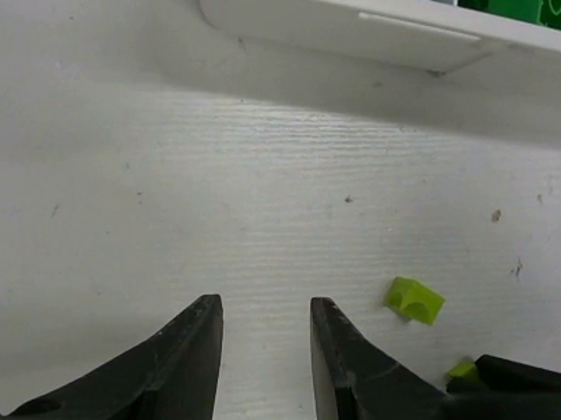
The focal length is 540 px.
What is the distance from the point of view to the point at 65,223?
0.190 meters

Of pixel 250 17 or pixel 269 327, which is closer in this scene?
pixel 250 17

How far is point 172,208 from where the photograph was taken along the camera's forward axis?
0.199 meters

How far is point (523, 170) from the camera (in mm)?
239

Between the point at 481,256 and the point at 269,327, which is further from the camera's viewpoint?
the point at 481,256

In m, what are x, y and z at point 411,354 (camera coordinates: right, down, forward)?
(0.055, 0.061, 0.223)

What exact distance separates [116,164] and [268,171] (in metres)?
0.055

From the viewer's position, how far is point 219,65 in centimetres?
20.5

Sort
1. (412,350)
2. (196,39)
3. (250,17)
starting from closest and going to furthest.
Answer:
(250,17), (196,39), (412,350)

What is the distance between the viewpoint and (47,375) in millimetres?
186

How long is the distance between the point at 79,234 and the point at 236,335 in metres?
0.068

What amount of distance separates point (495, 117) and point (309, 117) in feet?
0.281

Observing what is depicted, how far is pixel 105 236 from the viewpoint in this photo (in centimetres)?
19.3

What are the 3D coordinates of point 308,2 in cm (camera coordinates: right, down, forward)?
(0.8, -5.8, 15.5)

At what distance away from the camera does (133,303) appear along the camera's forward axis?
0.638ft

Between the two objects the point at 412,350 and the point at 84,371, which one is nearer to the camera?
the point at 84,371

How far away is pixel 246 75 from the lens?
0.208m

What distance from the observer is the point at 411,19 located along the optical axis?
0.519 feet

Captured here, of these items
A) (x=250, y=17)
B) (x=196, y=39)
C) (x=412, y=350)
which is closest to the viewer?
(x=250, y=17)

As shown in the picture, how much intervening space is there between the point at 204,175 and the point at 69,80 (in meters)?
0.056

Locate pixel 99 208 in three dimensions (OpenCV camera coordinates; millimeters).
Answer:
(-64, 0, 193)

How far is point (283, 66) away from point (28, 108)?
92 mm
